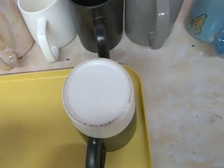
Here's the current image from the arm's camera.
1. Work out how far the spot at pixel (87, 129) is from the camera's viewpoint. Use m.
0.152 m
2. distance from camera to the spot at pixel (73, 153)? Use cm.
23.1 cm
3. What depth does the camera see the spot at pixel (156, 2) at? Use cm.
20.5 cm
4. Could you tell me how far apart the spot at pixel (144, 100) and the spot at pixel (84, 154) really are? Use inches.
4.3 in
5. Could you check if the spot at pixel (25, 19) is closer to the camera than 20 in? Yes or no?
yes
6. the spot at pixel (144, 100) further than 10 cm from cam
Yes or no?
yes
